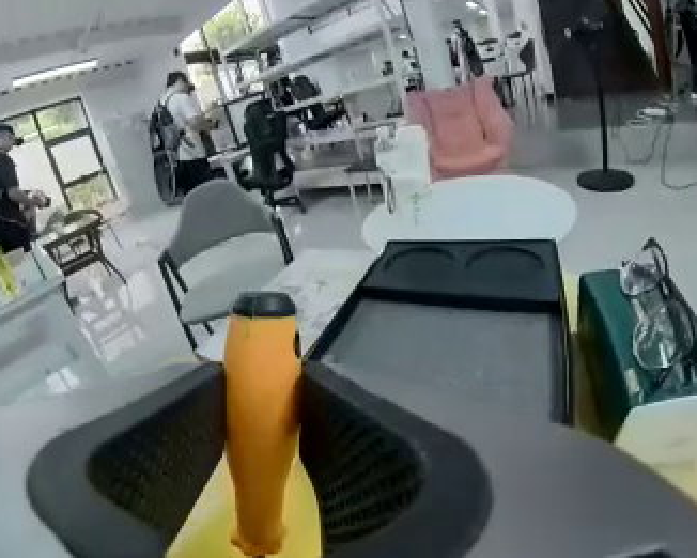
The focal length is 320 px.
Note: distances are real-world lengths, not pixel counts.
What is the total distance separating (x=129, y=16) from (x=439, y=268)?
4857 millimetres

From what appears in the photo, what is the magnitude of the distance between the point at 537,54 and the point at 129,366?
5477mm

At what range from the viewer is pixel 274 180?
2760 millimetres

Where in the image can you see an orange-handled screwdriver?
[264,420]

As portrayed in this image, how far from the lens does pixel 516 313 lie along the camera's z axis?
0.962 feet

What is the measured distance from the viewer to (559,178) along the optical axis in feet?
7.852

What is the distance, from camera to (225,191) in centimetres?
128.7

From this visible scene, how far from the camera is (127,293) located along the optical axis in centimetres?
256.8

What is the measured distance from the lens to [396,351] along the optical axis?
29.3 centimetres

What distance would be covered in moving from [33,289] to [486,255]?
0.996m

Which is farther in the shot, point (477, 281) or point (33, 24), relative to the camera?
point (33, 24)

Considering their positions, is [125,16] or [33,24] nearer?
[33,24]

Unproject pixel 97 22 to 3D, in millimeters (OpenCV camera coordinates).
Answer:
(-2976, -3119, 2406)

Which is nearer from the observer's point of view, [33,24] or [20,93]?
[33,24]

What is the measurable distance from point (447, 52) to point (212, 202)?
8.097 feet

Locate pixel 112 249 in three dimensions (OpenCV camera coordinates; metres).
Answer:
(-3.203, -0.298, 3.701)

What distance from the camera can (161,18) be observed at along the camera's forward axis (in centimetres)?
311.9

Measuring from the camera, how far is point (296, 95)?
3.978m
